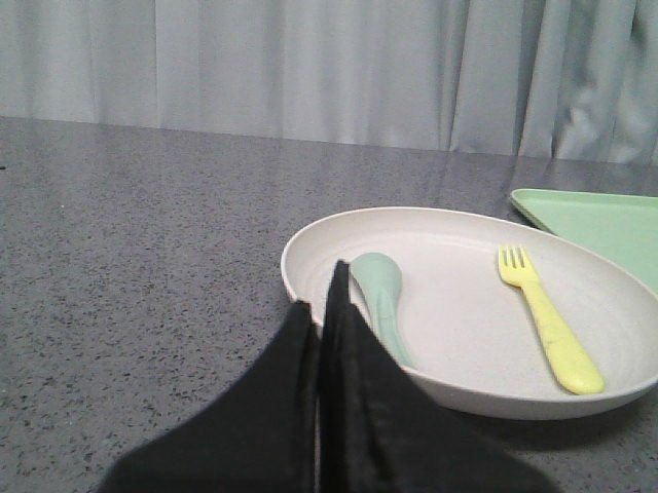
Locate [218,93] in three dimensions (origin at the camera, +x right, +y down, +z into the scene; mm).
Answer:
(-164, -191, 745)

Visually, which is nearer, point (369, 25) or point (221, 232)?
point (221, 232)

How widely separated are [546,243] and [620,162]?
530mm

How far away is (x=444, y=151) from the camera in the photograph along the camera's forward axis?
2.569ft

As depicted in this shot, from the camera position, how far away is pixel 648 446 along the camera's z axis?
0.23 m

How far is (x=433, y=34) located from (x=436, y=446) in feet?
2.44

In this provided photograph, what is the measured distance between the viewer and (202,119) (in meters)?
0.76

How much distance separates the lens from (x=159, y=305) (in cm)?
30.2

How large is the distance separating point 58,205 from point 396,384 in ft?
1.43

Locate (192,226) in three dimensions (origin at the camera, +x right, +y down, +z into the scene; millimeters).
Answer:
(-114, 2, 420)

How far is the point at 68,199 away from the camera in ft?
1.49

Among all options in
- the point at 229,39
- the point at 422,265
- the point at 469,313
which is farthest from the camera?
the point at 229,39

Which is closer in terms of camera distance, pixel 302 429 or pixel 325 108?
pixel 302 429

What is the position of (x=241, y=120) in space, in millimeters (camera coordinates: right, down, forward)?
(-134, -156, 762)

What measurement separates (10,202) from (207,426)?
0.45 meters

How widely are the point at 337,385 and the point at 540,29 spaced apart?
0.77m

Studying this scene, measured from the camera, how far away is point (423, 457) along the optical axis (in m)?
0.06

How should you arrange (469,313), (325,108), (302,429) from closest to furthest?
1. (302,429)
2. (469,313)
3. (325,108)

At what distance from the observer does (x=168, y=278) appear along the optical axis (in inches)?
13.11

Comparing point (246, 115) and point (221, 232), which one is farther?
point (246, 115)

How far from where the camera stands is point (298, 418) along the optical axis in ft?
0.24

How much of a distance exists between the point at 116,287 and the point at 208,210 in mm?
152

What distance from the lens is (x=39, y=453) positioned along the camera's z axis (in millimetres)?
196
